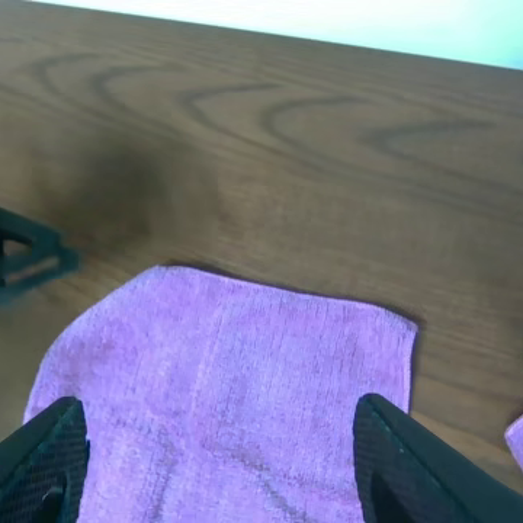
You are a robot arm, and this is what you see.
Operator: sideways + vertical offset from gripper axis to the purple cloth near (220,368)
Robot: Right 0.4 centimeters, then down 17.1 centimeters
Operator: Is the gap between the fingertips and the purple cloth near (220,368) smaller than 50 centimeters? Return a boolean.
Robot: True
